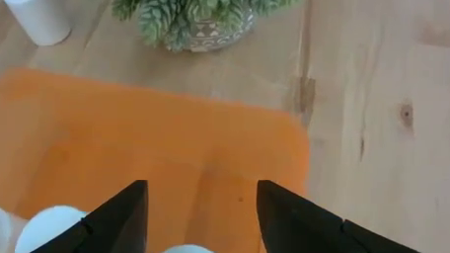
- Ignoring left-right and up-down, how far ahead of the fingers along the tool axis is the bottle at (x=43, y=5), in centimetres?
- 19.4 centimetres from the fingertips.
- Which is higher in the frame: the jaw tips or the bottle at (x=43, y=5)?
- In the frame, the bottle at (x=43, y=5) appears higher than the jaw tips.
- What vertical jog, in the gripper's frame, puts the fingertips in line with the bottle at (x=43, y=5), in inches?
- Move the gripper 2.8 inches up.
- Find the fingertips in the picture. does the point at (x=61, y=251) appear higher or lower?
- In the picture, the point at (x=61, y=251) appears lower than the fingertips.
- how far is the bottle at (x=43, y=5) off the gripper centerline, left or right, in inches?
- It comes to 4.8 inches to the left.
